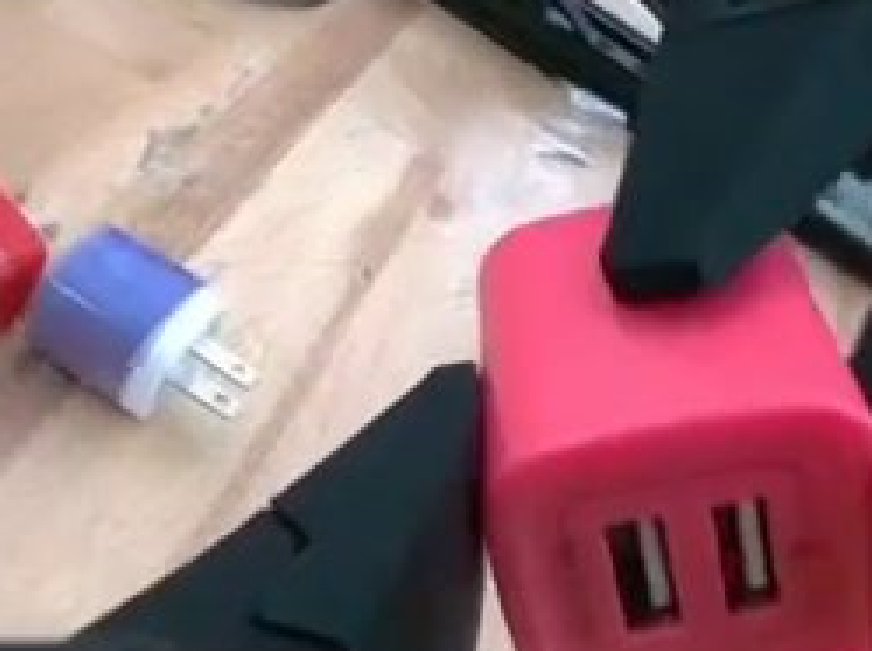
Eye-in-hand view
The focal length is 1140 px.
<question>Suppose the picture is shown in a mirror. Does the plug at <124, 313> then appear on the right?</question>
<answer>Yes.</answer>
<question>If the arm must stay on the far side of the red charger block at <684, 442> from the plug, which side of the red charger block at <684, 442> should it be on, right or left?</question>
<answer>Right.</answer>
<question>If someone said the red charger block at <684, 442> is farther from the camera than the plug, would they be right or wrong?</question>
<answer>Wrong.</answer>
